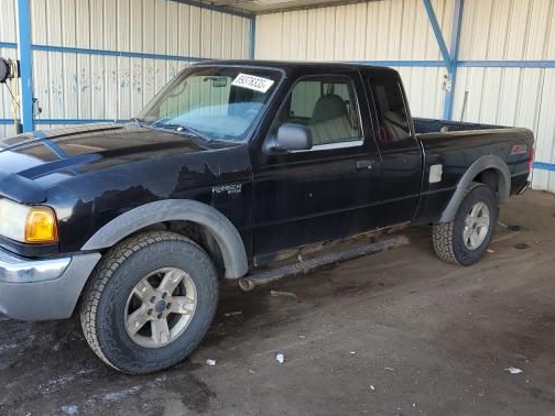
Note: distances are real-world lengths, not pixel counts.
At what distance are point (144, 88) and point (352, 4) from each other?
5.83 metres

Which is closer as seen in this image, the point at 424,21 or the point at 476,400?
the point at 476,400

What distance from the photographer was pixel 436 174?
4.95 meters

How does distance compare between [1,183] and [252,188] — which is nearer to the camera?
[1,183]

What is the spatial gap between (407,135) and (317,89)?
103 cm

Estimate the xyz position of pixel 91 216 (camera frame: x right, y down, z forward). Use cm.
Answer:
(-100, 4, 288)

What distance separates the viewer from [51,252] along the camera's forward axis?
2821mm

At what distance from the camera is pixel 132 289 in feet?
10.2

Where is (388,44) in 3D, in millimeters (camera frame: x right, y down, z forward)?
(2564, -3801, 12746)

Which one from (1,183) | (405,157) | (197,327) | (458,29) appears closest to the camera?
(1,183)

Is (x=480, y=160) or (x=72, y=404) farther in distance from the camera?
(x=480, y=160)

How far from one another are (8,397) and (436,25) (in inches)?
410

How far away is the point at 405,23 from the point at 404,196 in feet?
29.1

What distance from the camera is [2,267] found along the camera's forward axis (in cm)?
277

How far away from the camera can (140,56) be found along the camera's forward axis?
14228 millimetres

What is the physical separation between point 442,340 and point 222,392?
5.69 ft

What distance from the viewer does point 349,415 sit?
3.05 meters

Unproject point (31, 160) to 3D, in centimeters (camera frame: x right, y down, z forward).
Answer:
(-144, -28, 313)

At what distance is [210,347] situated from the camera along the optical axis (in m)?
3.72

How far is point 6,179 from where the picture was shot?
2.93 m

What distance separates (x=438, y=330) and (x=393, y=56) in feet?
31.6

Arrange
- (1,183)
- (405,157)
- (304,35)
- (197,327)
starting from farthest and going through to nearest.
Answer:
(304,35), (405,157), (197,327), (1,183)

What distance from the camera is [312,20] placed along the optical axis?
14.4m
